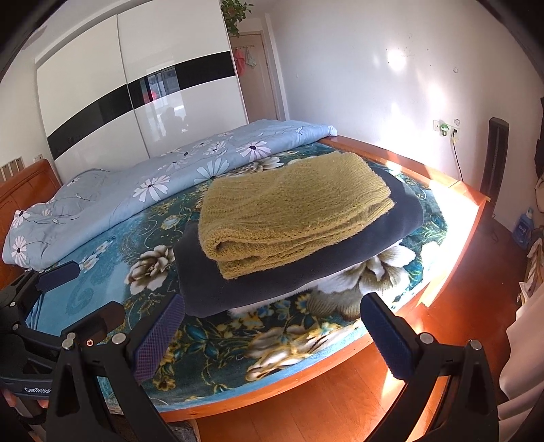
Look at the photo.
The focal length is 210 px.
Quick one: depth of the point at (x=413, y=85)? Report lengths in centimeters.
107.2 centimeters
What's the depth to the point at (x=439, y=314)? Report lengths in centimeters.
59.7 centimeters
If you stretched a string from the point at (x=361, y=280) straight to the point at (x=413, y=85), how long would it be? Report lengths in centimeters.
181.1 centimeters
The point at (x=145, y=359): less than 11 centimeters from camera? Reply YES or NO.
YES
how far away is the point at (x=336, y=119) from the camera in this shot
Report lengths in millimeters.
2288 millimeters
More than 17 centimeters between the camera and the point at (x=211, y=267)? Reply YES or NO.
YES
